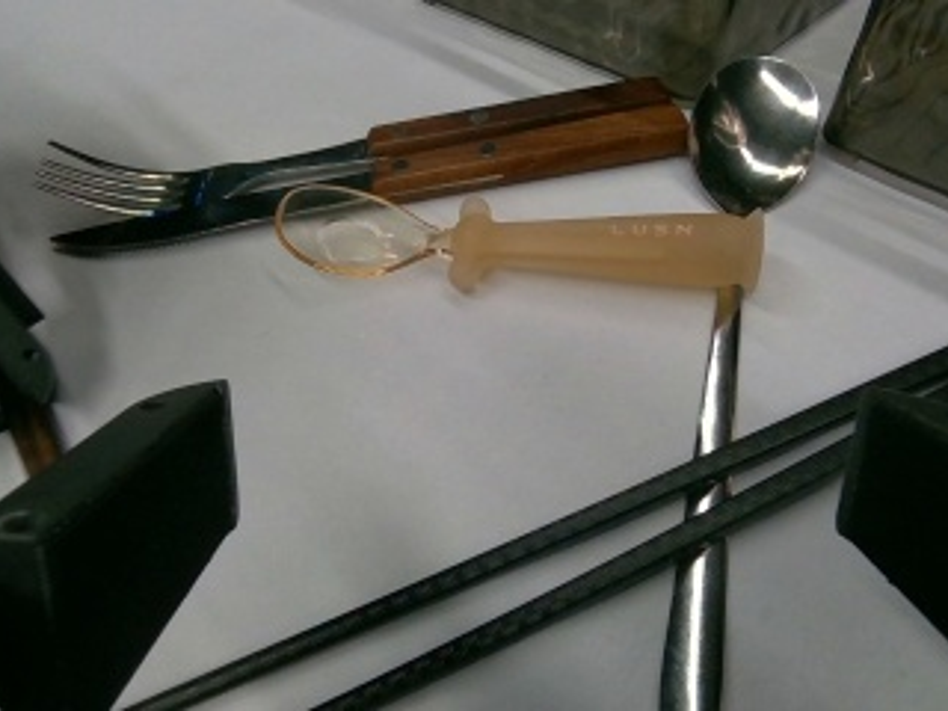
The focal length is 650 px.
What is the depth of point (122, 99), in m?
0.264
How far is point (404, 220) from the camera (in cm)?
19.2
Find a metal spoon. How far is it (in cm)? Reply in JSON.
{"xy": [756, 111], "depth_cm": 18.0}
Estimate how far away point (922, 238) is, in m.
0.169
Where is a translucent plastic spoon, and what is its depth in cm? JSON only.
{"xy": [354, 235], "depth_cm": 19.3}
